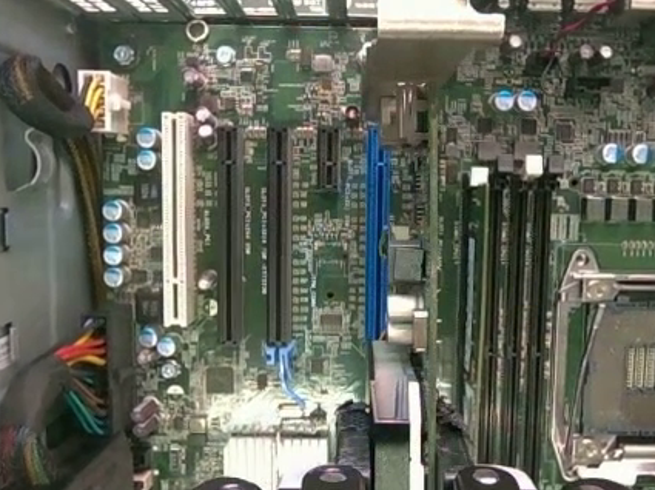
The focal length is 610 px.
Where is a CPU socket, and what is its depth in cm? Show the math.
Pixel: (640, 401)
Edges: (639, 479), (644, 273)
Span in the image = sqrt((644 - 639)^2 + (479 - 273)^2) = 206 px
True span: about 8.8 cm
Distance = focal length * true span / span in the image = 610 * 8.8 / 206 = 26.1 cm
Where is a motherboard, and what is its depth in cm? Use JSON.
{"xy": [600, 208], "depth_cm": 25.2}
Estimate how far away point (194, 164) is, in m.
0.252
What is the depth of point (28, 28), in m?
0.208
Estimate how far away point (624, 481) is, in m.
0.255
